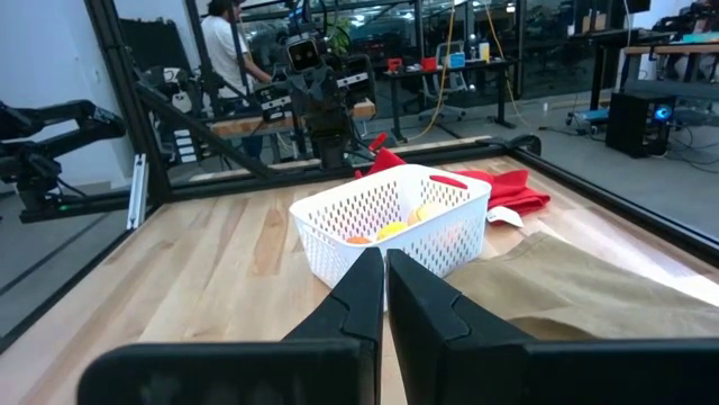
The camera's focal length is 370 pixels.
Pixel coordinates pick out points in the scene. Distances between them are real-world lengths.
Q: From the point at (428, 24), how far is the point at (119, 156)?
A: 3.27 meters
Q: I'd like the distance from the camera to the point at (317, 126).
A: 0.72 meters
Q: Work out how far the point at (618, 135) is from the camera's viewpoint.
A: 3.11 meters
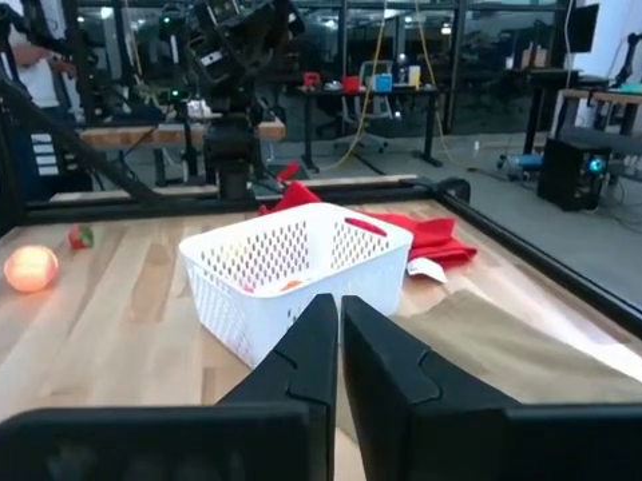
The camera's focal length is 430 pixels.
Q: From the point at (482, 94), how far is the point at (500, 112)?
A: 0.30 meters
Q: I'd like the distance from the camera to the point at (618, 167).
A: 3.30 meters
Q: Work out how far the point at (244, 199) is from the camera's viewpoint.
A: 0.76 meters
